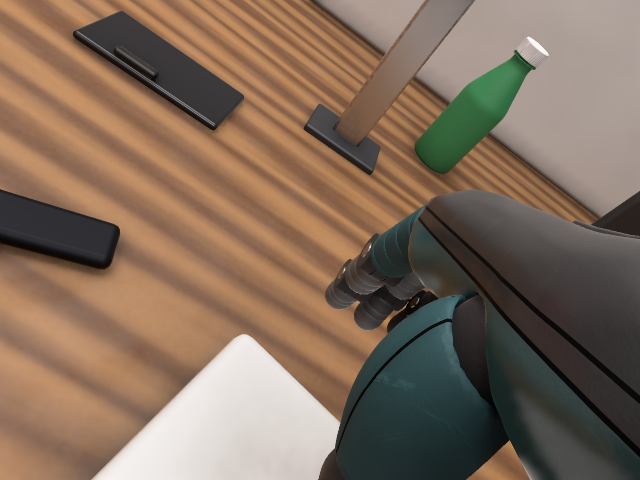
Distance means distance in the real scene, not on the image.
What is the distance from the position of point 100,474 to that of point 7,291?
11.6cm

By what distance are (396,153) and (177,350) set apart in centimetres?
39.8

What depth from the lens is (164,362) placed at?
27.3cm

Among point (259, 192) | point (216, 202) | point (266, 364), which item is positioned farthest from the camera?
point (259, 192)

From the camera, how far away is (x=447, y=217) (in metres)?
0.117

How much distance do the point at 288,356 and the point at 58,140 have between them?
0.715ft

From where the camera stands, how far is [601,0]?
25.90 inches

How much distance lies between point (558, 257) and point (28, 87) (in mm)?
382

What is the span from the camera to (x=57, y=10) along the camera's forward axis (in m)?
0.411

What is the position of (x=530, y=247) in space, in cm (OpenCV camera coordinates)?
(3.7, 0.1, 8.3)

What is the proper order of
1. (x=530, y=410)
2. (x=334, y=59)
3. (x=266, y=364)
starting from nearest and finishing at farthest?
1. (x=530, y=410)
2. (x=266, y=364)
3. (x=334, y=59)

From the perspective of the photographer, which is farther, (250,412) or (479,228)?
(250,412)

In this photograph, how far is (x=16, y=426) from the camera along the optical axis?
0.716 feet

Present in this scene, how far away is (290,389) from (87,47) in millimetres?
336

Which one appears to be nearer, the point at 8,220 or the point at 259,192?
the point at 8,220

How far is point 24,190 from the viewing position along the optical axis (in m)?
0.292

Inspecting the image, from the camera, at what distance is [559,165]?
0.815 m

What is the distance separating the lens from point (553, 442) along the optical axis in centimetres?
6.2

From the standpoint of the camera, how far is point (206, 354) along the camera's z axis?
29.0 centimetres

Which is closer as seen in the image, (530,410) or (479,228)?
(530,410)

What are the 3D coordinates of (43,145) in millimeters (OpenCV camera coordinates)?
(-186, -64, 319)

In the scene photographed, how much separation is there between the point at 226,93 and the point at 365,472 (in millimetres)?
421

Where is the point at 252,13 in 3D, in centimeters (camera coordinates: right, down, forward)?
(-8.7, -29.4, 61.4)
